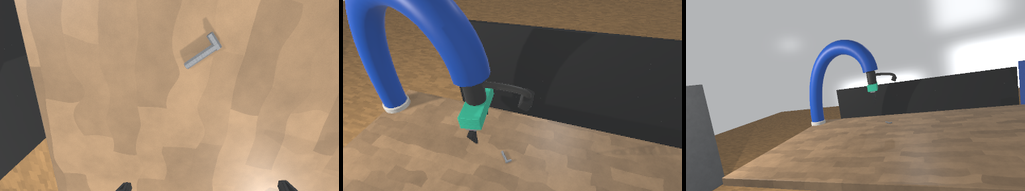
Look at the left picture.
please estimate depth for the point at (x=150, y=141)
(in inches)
10.6 inches.
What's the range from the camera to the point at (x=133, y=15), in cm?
20.7 centimetres.
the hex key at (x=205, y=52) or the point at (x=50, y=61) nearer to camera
The hex key at (x=205, y=52).
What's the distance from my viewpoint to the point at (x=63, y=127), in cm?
27.6 centimetres.
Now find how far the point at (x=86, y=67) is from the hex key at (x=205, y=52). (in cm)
12.6 centimetres.
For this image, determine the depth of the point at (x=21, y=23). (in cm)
22.7 centimetres.
